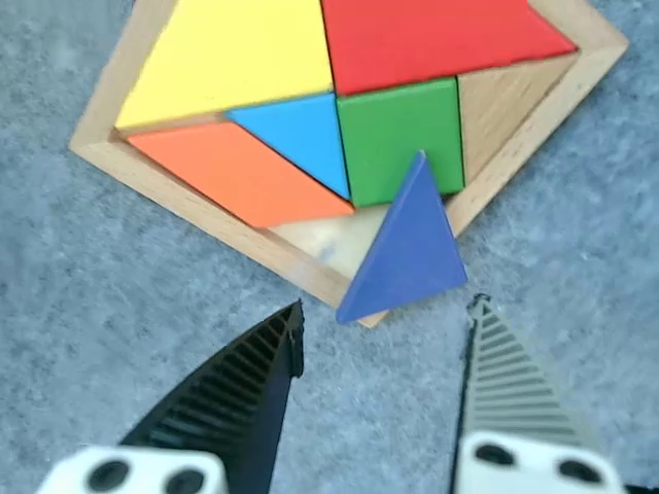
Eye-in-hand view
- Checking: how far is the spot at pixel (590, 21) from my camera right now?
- About 13.0 cm.
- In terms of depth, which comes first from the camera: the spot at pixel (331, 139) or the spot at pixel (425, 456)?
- The spot at pixel (331, 139).
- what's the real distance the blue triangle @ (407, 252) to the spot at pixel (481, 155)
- About 3.8 cm.
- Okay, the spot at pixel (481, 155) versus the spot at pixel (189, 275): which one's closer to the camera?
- The spot at pixel (481, 155).
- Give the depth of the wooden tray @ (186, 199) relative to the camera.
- About 15.6 cm.
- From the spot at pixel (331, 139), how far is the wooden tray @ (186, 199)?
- About 5.3 cm.
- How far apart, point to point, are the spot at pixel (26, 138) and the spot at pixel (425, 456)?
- About 19.9 cm.
